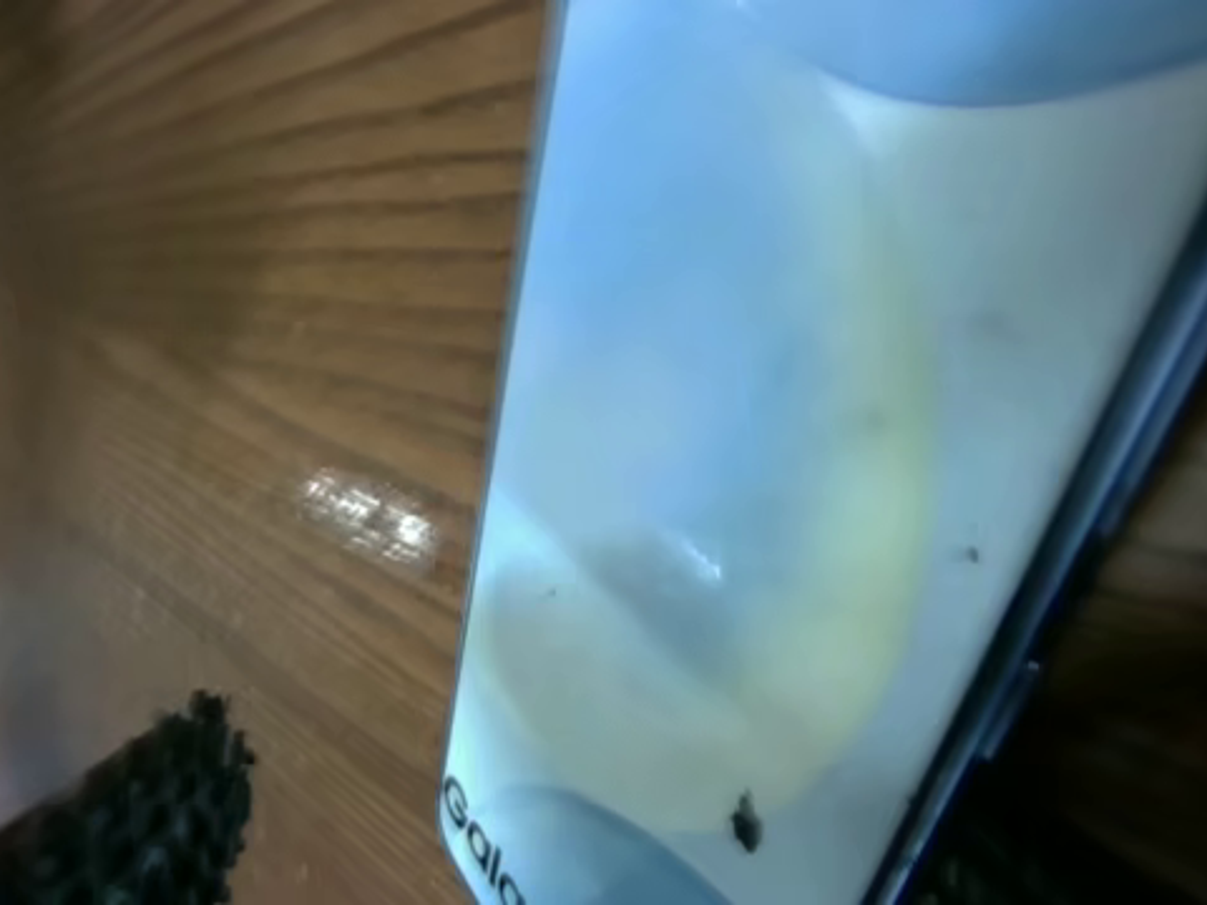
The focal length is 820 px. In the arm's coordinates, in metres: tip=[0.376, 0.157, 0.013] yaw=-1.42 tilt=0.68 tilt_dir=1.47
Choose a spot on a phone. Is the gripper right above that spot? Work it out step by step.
Phone: at (891, 209)
Going straight down, the gripper lands at: (646, 686)
Offset right in the image: about 0.025 m
Offset up in the image: about 0.060 m
Image right, in the arm's axes = (cos(yaw), sin(yaw)) = (cos(-1.42), sin(-1.42)) = (0.150, -0.989)
Image up, in the arm's axes = (-sin(yaw), cos(yaw)) = (0.989, 0.150)
Move = offset right * image right + offset up * image up = 0.025 * (0.150, -0.989) + 0.060 * (0.989, 0.150) = (0.063, -0.016) m
Goal = tip + move = (0.376, 0.157) + (0.063, -0.016) = (0.439, 0.141) m
Length of the move = sqrt(0.063^2 + (-0.016)^2) = 0.065 m
Lined up (within 0.02 m)? 0.065 >= 0.02, so no
